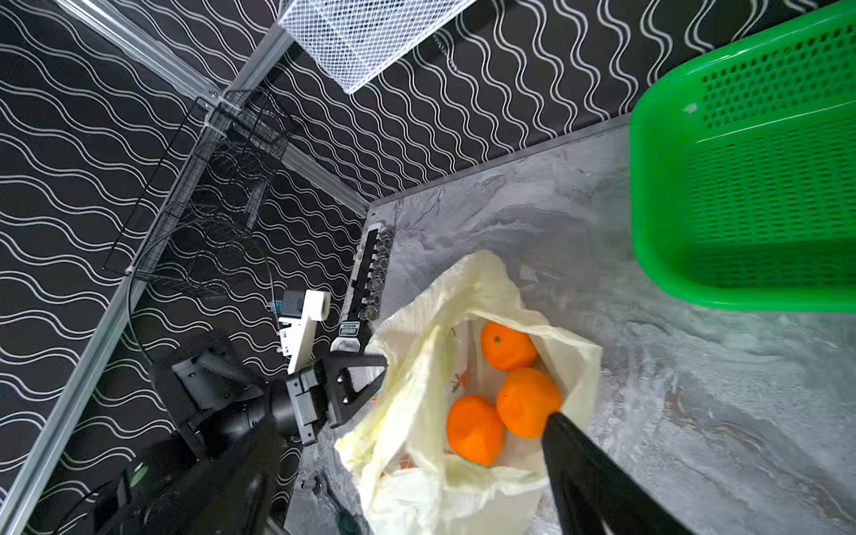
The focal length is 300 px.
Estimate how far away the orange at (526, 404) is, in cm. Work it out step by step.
Real size ≈ 7.4 cm
Opposite edges: (513, 432), (543, 373)
Size in the image = √((543 − 513)² + (432 − 373)²) = 66 px
Distance = focal length × real size / size in the image = 300 × 7.4 / 66 = 33.6 cm
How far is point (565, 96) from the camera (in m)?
0.498
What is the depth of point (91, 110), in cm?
49.6
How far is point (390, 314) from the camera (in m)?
0.639
